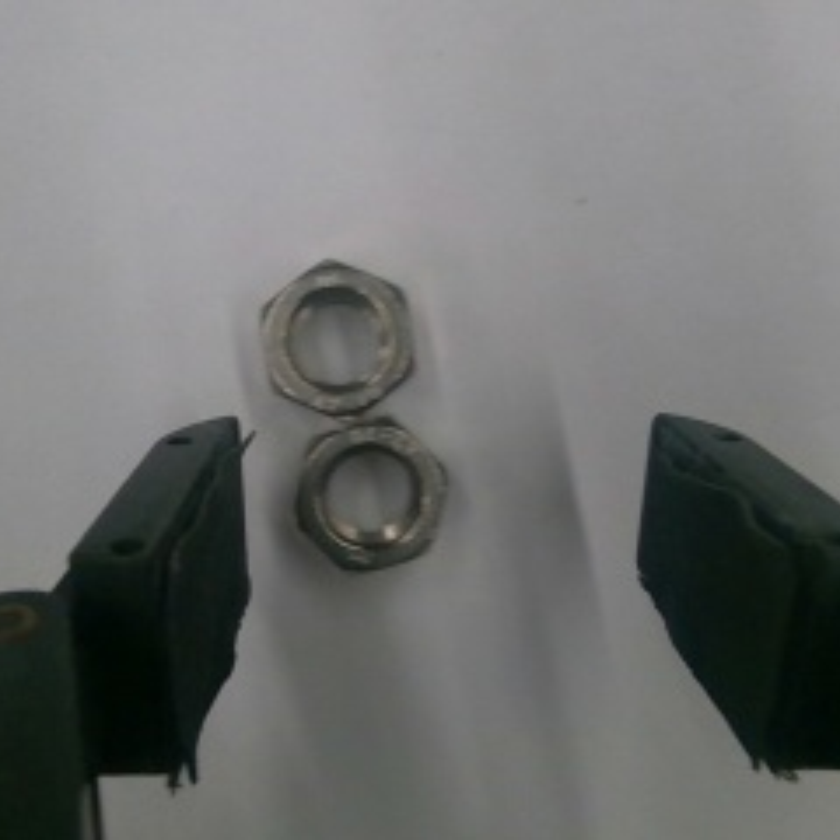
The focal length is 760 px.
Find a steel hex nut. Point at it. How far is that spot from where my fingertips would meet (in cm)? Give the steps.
Where the fingertips would meet: pixel (436, 464), depth ≈ 11.2 cm
Steel hex nut: pixel (334, 285), depth ≈ 11.1 cm
Ahead = object depth - fingertip depth = 11.1 - 11.2 = -0.1 cm
Right of the fingertips ≈ -1.5 cm
Down from the fingertips ≈ -2.6 cm
Straight-line distance = sqrt(ahead^2 + right^2 + down^2) = sqrt((-0.1)^2 + (-1.5)^2 + (-2.6)^2) = 3.0 cm
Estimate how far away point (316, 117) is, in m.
0.119
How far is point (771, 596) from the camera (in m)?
0.070
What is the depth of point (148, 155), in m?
0.118
